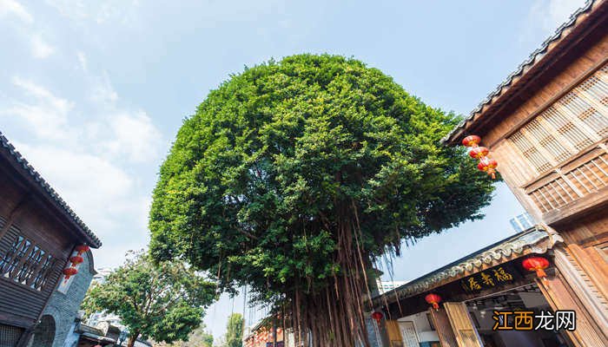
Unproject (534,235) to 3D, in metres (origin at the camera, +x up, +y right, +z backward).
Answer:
(-1.08, 4.00, -4.27)

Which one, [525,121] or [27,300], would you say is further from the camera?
[27,300]

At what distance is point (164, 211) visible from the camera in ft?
20.8

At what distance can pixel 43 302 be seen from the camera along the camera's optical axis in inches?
231

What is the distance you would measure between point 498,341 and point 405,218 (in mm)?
6811

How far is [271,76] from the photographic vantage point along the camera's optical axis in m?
7.29

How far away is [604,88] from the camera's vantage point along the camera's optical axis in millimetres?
3385

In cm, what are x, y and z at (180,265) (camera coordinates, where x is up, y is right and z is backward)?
(-520, -702, -1398)

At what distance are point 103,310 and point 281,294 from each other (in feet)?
37.1

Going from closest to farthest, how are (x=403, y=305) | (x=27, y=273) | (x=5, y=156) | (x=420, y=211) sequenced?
(x=5, y=156), (x=27, y=273), (x=403, y=305), (x=420, y=211)

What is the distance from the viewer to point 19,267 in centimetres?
508

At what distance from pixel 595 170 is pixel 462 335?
3.90 meters

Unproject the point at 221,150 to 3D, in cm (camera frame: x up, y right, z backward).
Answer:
(55, -199, -592)

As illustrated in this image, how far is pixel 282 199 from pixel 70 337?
11.8 meters

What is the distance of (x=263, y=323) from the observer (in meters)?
7.49

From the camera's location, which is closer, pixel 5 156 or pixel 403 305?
pixel 5 156

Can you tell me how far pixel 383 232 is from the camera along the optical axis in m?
6.99

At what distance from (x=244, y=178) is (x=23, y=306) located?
534 cm

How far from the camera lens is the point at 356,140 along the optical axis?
6.39 m

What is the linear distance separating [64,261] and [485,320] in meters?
12.8

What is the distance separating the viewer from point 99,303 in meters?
11.6

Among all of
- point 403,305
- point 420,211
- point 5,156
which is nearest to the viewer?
point 5,156

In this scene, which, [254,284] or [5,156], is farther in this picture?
[254,284]
